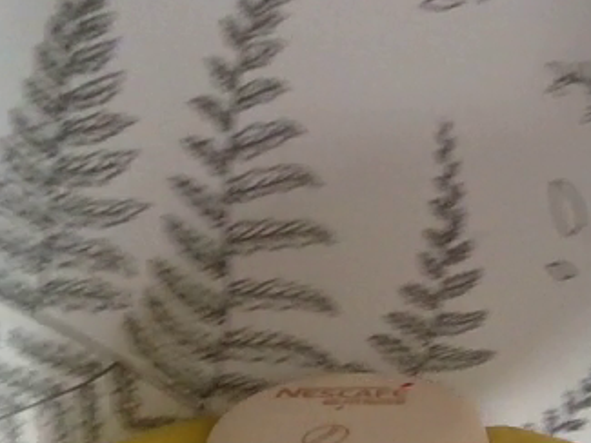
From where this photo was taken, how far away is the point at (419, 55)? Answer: 9.1 centimeters.
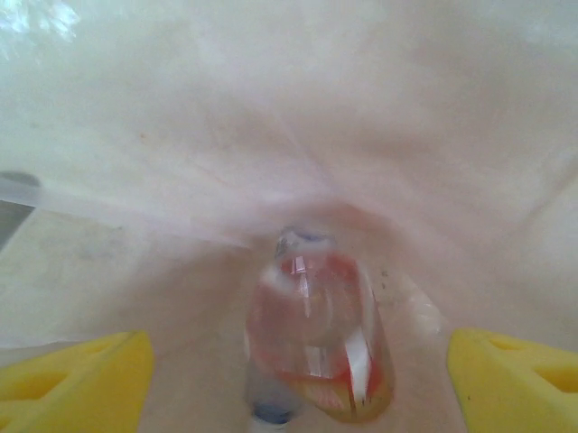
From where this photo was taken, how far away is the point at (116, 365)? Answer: 7.8 centimeters.
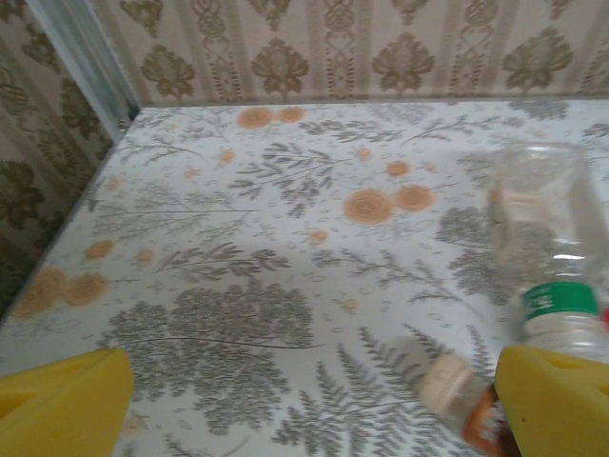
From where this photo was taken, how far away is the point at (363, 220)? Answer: 31.3 centimeters.
